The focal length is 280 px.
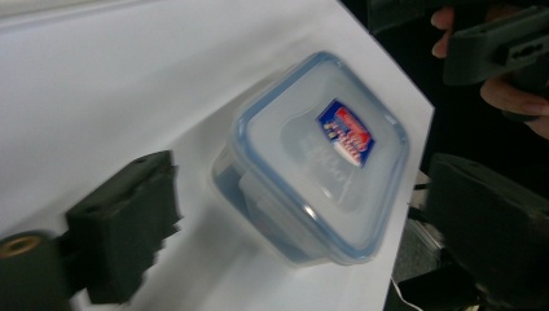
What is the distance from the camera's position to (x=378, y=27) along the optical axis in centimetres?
20.0

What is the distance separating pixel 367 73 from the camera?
329mm

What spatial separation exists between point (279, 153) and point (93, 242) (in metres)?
0.081

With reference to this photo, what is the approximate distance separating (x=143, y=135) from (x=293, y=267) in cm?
11.2

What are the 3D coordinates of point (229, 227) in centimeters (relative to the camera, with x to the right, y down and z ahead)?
(-2.5, 3.9, 15.4)

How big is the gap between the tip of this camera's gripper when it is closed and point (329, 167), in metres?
0.032

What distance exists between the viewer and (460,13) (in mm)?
180

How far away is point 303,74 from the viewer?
0.543 ft

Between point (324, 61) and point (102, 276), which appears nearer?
point (102, 276)

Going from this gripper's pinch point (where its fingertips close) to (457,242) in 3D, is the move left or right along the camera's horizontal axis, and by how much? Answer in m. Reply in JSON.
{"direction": "right", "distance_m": 0.041}

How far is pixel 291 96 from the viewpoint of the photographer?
15.1cm

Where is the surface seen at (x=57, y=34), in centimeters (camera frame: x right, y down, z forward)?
(-11.8, -6.6, 15.2)

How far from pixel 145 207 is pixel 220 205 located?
8.4 centimetres

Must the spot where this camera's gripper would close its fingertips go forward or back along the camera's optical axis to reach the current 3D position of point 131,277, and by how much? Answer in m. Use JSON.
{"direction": "back", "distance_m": 0.046}

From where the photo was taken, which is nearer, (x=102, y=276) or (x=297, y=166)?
(x=102, y=276)

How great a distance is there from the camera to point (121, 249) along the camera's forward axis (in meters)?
0.064

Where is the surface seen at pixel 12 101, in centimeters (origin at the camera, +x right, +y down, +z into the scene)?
(-11.9, -2.5, 12.7)

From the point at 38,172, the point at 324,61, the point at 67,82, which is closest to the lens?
the point at 38,172

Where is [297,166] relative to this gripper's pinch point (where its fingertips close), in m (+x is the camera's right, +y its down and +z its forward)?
(0.001, -0.002, 0.016)

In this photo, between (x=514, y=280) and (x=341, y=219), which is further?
(x=341, y=219)

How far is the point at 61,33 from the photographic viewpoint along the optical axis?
0.504ft

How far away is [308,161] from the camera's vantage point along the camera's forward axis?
0.135m

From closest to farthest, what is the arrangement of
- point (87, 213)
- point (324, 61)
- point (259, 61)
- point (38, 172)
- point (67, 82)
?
point (87, 213), point (38, 172), point (67, 82), point (324, 61), point (259, 61)

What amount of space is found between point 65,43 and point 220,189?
0.117 metres

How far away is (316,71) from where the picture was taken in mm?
174

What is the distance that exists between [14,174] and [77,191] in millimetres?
23
